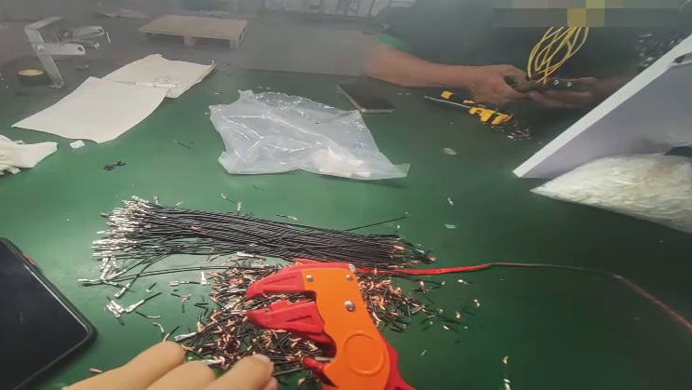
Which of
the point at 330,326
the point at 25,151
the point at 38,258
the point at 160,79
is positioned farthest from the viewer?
the point at 160,79

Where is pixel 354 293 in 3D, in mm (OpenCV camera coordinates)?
(4, 76, 179)

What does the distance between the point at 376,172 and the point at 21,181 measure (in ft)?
1.506

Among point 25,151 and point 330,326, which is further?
point 25,151

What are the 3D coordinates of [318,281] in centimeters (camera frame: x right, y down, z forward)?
(-1.6, 6.7, 17.2)

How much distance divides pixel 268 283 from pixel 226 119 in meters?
0.351

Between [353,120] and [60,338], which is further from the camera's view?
[353,120]

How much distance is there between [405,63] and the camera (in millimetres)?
744

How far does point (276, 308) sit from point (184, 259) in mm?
163

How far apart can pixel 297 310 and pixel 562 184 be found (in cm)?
48.7

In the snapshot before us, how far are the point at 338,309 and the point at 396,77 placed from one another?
0.755m

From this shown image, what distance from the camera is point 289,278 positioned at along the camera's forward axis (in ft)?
0.544

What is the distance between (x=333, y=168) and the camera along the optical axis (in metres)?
0.412

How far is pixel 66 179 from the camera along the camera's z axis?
291 millimetres

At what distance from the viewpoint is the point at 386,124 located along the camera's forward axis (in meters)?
0.613

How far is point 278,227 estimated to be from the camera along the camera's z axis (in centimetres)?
31.8

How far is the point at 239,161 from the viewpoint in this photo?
37.5cm

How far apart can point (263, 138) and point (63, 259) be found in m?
0.312

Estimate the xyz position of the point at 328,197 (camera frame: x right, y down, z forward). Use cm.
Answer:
(-2.4, 0.4, 39.2)

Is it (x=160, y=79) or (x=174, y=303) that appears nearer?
(x=174, y=303)

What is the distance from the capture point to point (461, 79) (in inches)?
28.43

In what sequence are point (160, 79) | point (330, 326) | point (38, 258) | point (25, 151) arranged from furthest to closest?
point (160, 79) → point (25, 151) → point (38, 258) → point (330, 326)

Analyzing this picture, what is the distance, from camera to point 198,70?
0.623m
